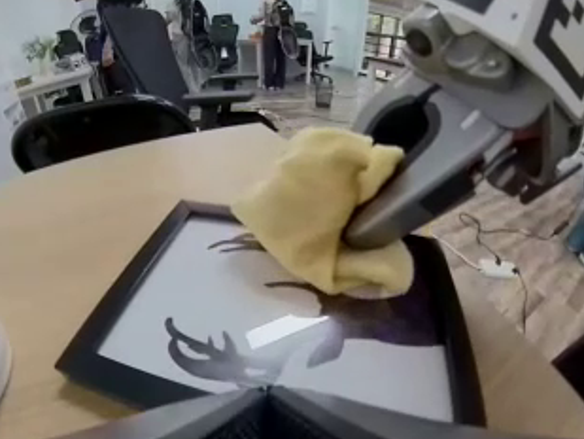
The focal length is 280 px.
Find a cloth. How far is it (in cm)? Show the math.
Pixel: (324, 210)
Opposite edges: (322, 127), (322, 292)
Apparent size = 292 - 127 = 165 px
Actual size ≈ 8.9 cm
Distance from the camera = focal length * actual size / apparent size = 280 * 8.9 / 165 = 15.1 cm
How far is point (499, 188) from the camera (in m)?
0.15
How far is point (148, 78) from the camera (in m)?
0.93
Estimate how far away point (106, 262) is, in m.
0.19
